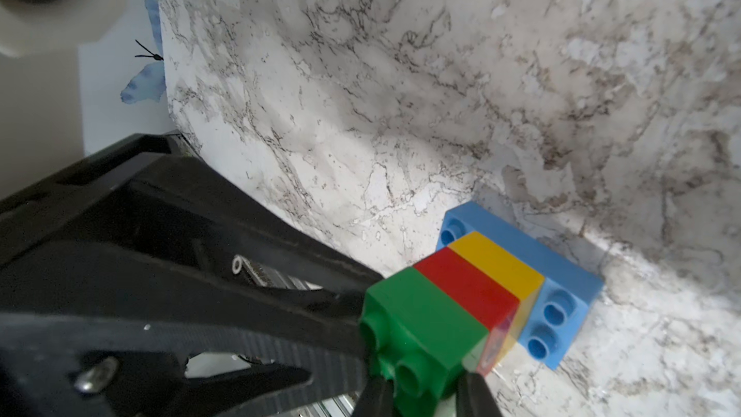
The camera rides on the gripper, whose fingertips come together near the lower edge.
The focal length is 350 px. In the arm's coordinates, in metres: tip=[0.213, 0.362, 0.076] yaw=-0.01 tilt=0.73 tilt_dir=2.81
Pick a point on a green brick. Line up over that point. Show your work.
Green brick: at (425, 338)
Where the gripper would land: (418, 398)
Gap right in the picture ≈ 0.002 m
Gap up in the picture ≈ 0.017 m
Picture right, in the arm's axes = (cos(yaw), sin(yaw)) = (cos(-0.01), sin(-0.01)) = (1.000, -0.010)
Picture up, in the arm's axes = (-sin(yaw), cos(yaw)) = (0.010, 1.000)
Move = gap right * picture right + gap up * picture up = 0.002 * (1.000, -0.010) + 0.017 * (0.010, 1.000) = (0.002, 0.017) m
Target = tip + move = (0.213, 0.362) + (0.002, 0.017) = (0.215, 0.379) m
Length of the move = sqrt(0.002^2 + 0.017^2) = 0.017 m
Lined up already (within 0.02 m)? 0.017 < 0.02, so yes
